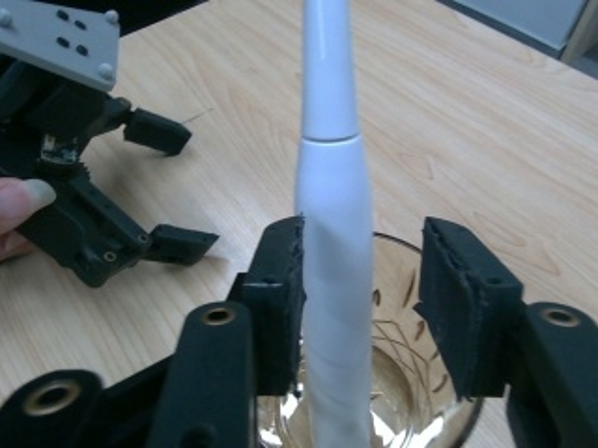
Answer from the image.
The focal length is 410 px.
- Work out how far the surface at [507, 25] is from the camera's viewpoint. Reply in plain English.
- The surface at [507, 25] is at a depth of 49.7 in.
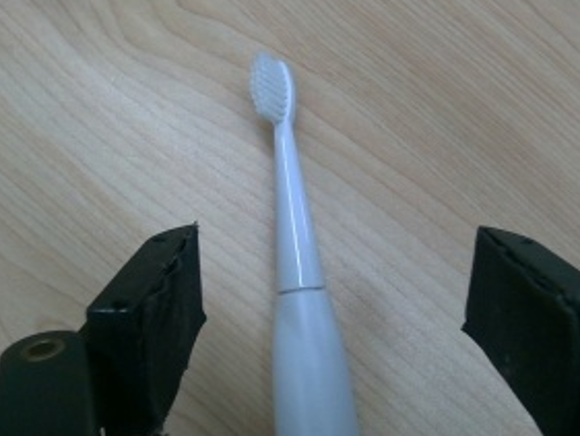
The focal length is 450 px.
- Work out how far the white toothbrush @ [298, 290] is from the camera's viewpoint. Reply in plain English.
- The white toothbrush @ [298, 290] is at a depth of 5.5 in.
